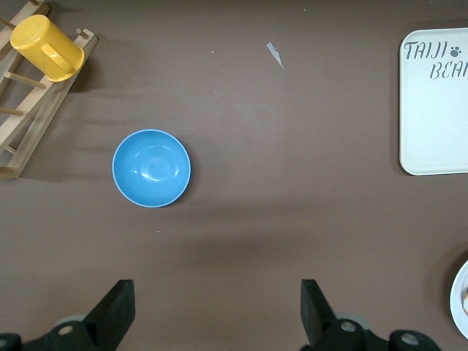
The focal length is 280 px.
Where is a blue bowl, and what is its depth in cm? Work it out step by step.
Position in the image: (151, 161)
Edges: (112, 168), (190, 168)
Apparent size = 190 − 112 = 78 px
Physical size ≈ 13.3 cm
Distance from the camera = focal length × physical size / apparent size = 280 × 13.3 / 78 = 47.7 cm
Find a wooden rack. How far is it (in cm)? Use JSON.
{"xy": [34, 112], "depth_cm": 47.2}
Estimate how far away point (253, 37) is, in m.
0.517
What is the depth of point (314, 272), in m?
0.555
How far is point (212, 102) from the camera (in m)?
0.525
